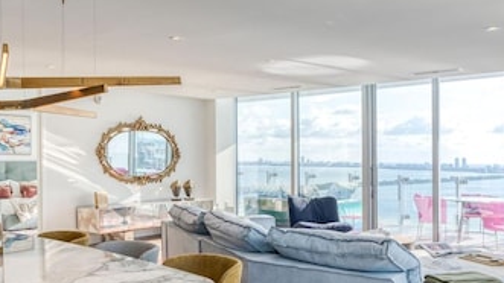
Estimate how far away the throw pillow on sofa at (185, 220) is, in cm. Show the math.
Endpoints: (167, 213), (205, 223)
True span ≈ 34.0 cm
Apparent span = √((205 - 167)² + (223 - 213)²) = 39 px
Focal length ≈ 550 px
Distance from the camera = focal length × true span / apparent span = 550 × 34.0 / 39 = 479.5 cm
